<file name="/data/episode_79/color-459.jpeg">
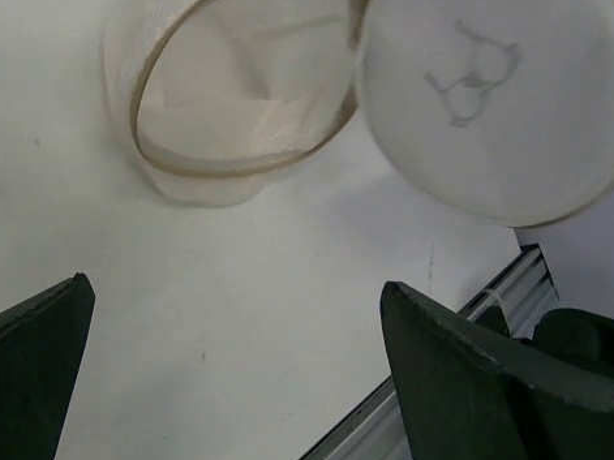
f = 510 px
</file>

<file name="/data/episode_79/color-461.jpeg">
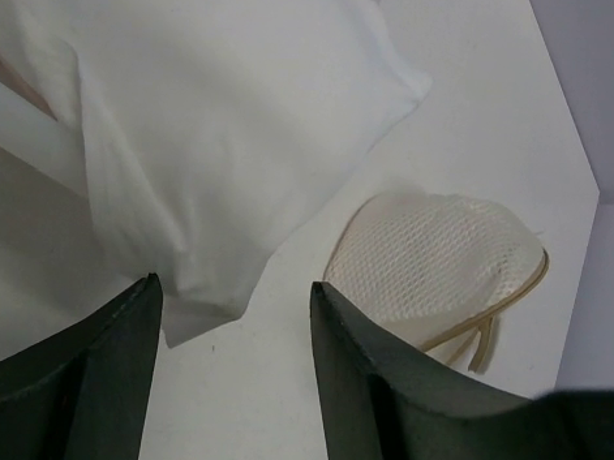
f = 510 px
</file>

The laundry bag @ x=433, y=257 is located 231 mm from the end effector's fingertips.
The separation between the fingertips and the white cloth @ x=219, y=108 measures 52 mm.
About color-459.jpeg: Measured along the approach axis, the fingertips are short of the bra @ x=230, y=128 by 224 mm.
